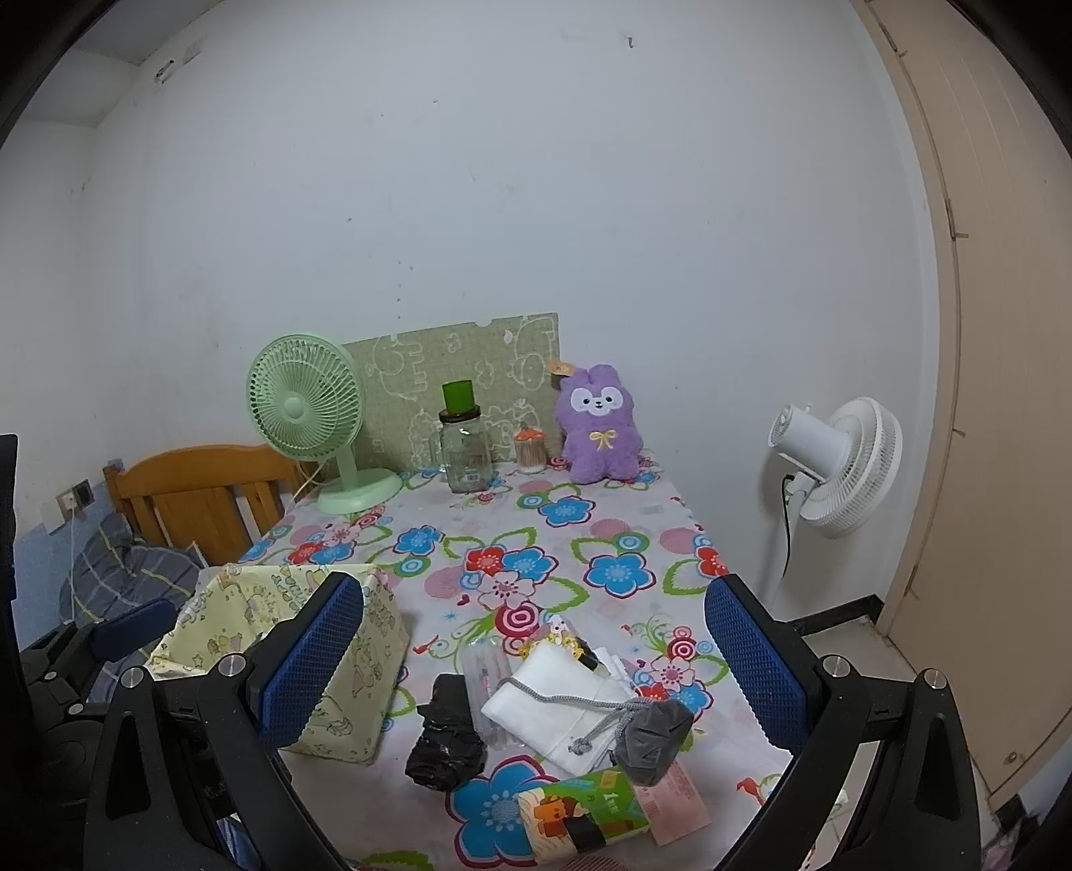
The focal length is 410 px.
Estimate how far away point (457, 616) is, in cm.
41.4
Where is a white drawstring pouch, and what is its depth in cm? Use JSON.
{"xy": [549, 727], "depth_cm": 23.6}
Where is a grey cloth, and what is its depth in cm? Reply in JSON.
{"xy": [653, 736], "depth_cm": 20.1}
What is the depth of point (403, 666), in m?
0.35
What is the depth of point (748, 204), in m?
0.65
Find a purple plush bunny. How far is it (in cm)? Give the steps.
Location: (593, 413)
Edge pixels: (564, 432), (632, 418)
Size in the image = √((632 − 564)² + (432 − 418)²) = 69 px
True size ≈ 12.3 cm
Distance from the camera = focal length × true size / size in the image = 410 × 12.3 / 69 = 73.1 cm
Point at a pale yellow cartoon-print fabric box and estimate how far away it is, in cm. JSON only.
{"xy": [240, 606], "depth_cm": 34.3}
